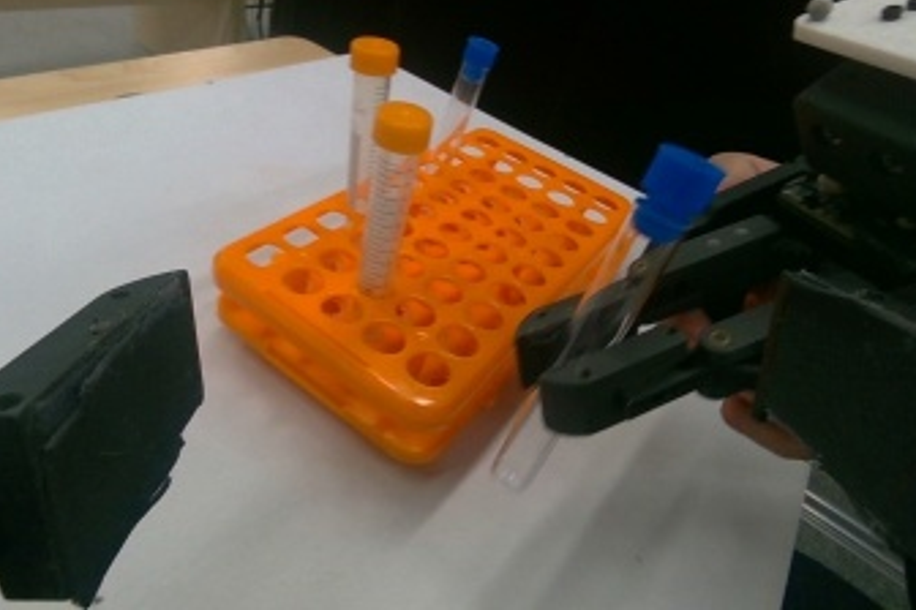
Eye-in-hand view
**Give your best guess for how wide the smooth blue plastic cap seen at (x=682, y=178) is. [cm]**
Approximately 1.4 cm.

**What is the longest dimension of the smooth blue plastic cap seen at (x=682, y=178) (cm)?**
It's about 2.1 cm long.

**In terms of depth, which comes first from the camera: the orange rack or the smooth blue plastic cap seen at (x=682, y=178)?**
The smooth blue plastic cap sits closer.

